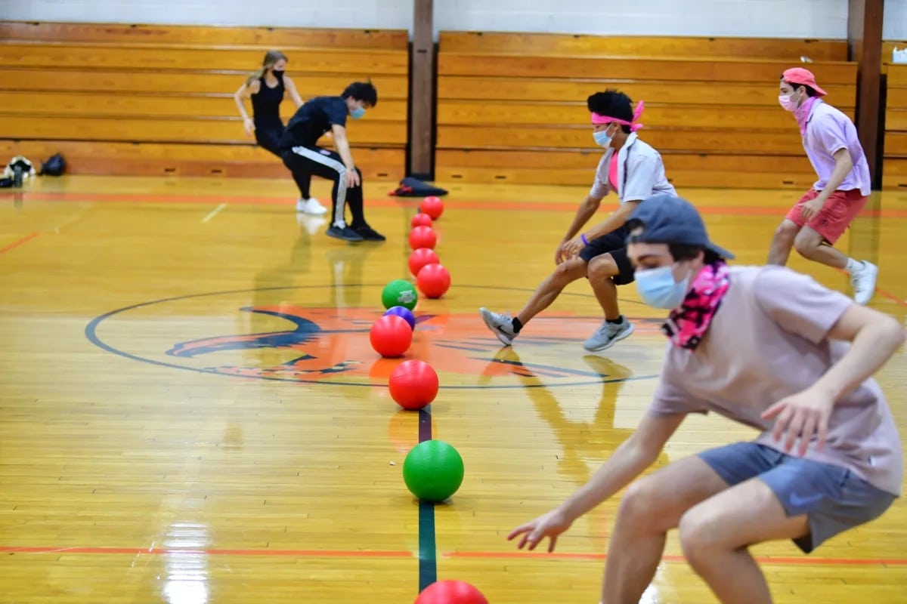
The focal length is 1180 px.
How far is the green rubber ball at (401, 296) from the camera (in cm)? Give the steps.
Edges: (381, 294), (417, 294)
Actual size ≈ 25.8 cm
Apparent size = 417 − 381 = 36 px
Distance = focal length × actual size ÷ apparent size = 1180 × 25.8 ÷ 36 = 845.7 cm
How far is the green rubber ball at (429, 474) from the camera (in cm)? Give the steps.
Edges: (433, 439), (433, 502)
Actual size ≈ 24.2 cm
Apparent size = 502 − 439 = 63 px
Distance = focal length × actual size ÷ apparent size = 1180 × 24.2 ÷ 63 = 453.3 cm
